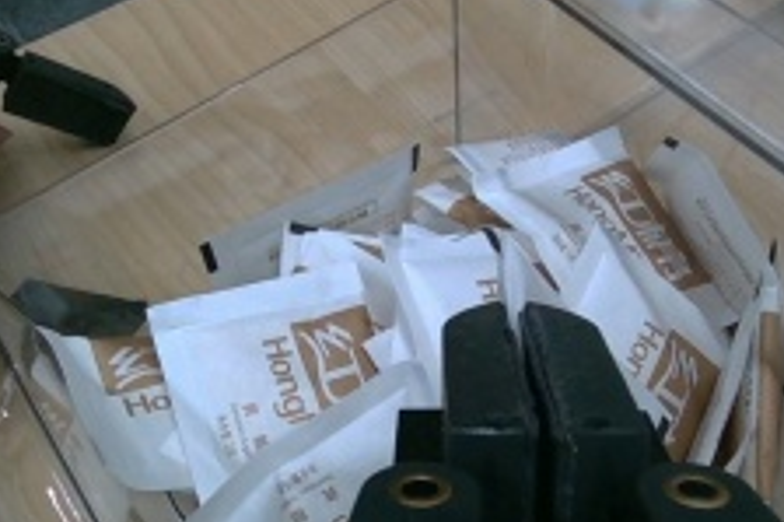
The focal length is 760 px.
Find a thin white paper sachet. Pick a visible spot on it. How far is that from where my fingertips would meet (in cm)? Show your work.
Where the fingertips would meet: pixel (510, 362), depth ≈ 11.2 cm
Thin white paper sachet: pixel (264, 352), depth ≈ 17.3 cm
Ahead = object depth - fingertip depth = 17.3 - 11.2 = 6.1 cm
Right of the fingertips ≈ -5.1 cm
Down from the fingertips ≈ 0.1 cm
Distance = sqrt(ahead^2 + right^2 + down^2) = sqrt(6.1^2 + (-5.1)^2 + 0.1^2) = 8.0 cm
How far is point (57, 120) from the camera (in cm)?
27.7
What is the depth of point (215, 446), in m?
0.161
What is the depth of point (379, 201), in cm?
21.8
